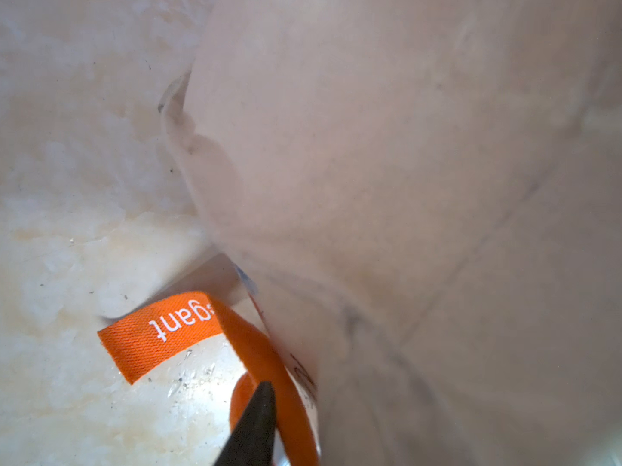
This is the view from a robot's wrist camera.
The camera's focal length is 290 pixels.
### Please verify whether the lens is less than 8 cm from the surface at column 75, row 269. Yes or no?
no

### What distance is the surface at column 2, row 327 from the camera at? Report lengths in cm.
The camera is separated from the surface at column 2, row 327 by 18.1 cm.

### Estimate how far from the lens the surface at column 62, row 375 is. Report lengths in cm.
Seen from the camera, the surface at column 62, row 375 lies at a depth of 18.9 cm.

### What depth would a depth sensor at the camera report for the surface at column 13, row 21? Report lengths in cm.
Seen from the camera, the surface at column 13, row 21 lies at a depth of 18.1 cm.

